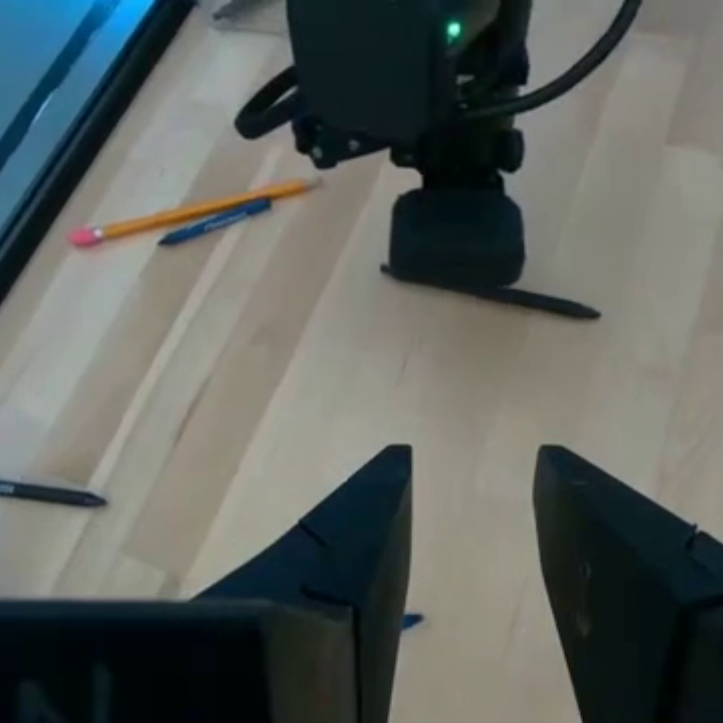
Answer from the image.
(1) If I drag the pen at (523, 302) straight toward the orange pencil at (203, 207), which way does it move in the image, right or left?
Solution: left
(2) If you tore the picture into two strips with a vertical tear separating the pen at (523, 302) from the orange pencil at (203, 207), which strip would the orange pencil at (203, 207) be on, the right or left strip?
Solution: left
